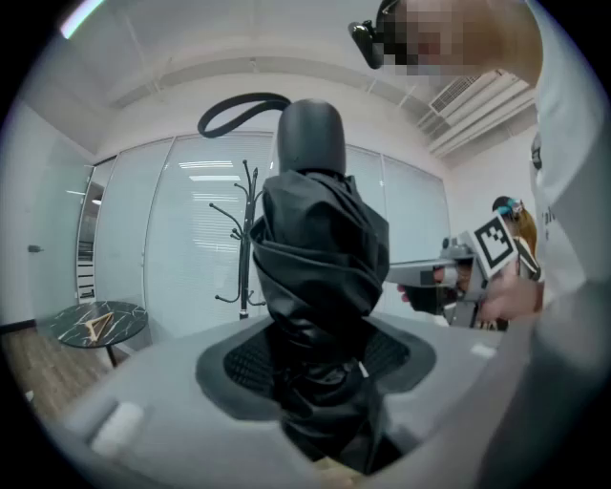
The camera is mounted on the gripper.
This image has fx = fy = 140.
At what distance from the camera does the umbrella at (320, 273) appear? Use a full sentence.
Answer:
The umbrella at (320, 273) lies at roughly 6 cm from the camera.
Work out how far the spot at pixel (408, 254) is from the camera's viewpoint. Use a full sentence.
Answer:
The camera's distance to the spot at pixel (408, 254) comes out to 136 cm.
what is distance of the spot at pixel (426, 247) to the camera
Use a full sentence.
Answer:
The z-distance from the camera to the spot at pixel (426, 247) is 141 cm.
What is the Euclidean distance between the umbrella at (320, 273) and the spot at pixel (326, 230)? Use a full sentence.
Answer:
As the crow flies, the umbrella at (320, 273) to the spot at pixel (326, 230) is 2 cm.
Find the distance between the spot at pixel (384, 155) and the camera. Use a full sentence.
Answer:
The z-distance from the camera to the spot at pixel (384, 155) is 140 cm.
